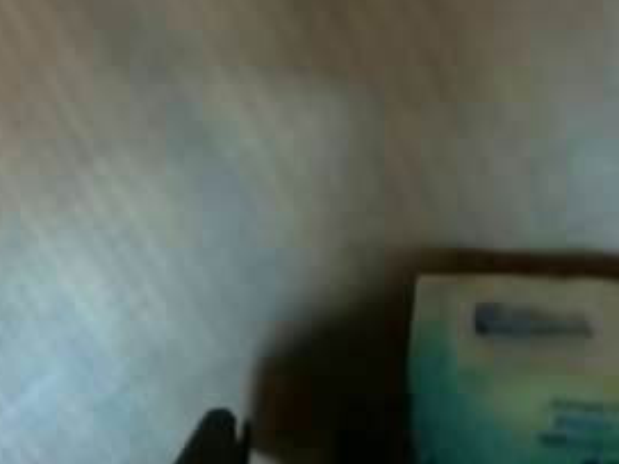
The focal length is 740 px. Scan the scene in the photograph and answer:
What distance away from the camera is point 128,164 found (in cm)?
10.1

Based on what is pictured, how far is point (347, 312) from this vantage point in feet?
0.33

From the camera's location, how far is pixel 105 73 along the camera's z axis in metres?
0.10

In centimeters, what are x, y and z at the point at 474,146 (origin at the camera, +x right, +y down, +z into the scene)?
(2.1, -1.1, 9.4)

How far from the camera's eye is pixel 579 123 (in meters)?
0.09

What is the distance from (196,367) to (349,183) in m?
0.03

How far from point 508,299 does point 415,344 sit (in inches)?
0.51

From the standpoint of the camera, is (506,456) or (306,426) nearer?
(506,456)

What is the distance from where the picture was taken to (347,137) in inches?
3.77

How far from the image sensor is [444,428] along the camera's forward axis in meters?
0.08

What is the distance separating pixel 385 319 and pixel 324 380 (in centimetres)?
1.2

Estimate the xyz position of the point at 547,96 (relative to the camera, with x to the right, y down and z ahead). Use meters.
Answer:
(0.030, -0.017, 0.091)

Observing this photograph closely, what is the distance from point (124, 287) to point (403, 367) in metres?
0.04

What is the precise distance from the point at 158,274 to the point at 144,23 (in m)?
0.03

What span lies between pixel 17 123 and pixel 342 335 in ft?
0.18

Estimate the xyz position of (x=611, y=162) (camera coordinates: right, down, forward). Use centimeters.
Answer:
(3.8, -0.9, 9.2)

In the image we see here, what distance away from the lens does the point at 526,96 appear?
91 millimetres

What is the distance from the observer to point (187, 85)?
97 millimetres

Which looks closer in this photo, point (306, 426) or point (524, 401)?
point (524, 401)

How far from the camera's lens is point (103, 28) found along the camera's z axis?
3.83 inches
